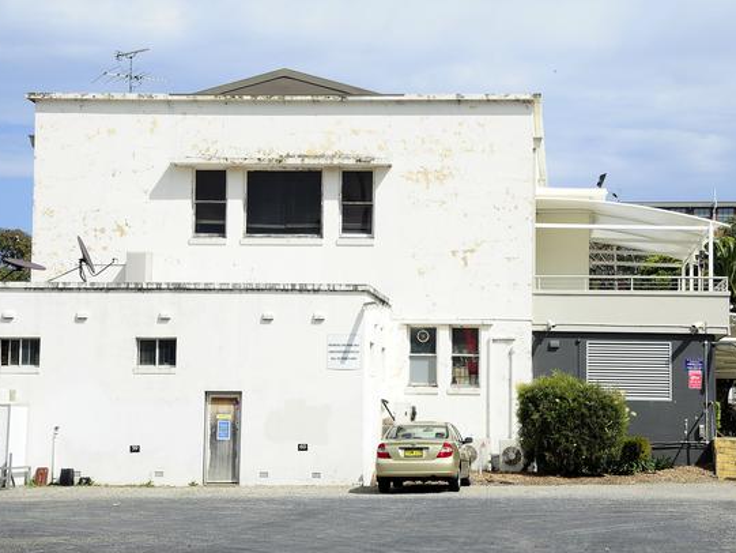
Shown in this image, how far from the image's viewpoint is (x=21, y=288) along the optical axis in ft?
99.9

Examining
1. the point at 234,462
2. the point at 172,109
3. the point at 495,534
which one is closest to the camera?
the point at 495,534

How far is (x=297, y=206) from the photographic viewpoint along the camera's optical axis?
34.8 meters

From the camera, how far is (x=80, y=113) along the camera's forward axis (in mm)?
35302

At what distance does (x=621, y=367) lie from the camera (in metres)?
34.5

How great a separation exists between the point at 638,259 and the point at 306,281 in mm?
34748

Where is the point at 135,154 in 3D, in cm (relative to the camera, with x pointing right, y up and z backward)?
(-600, 314, -3505)

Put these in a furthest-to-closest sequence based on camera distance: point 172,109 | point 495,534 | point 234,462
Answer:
1. point 172,109
2. point 234,462
3. point 495,534

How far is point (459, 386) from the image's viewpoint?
34229 millimetres

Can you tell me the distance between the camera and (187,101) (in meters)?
35.0

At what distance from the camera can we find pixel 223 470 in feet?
97.8

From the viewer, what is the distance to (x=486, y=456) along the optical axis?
109 feet

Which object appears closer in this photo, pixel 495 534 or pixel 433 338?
pixel 495 534

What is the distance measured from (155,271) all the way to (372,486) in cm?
867

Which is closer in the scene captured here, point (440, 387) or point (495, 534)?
point (495, 534)

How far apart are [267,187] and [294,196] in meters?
0.76

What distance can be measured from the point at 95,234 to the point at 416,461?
12.4 meters

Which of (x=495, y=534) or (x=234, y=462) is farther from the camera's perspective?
(x=234, y=462)

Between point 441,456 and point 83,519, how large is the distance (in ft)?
26.3

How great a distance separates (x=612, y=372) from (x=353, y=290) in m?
8.27

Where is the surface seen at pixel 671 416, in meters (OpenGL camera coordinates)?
(7.61, -3.50, -34.04)

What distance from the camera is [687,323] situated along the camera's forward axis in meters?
34.3

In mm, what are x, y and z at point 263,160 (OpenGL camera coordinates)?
(-2670, 2965, -34589)
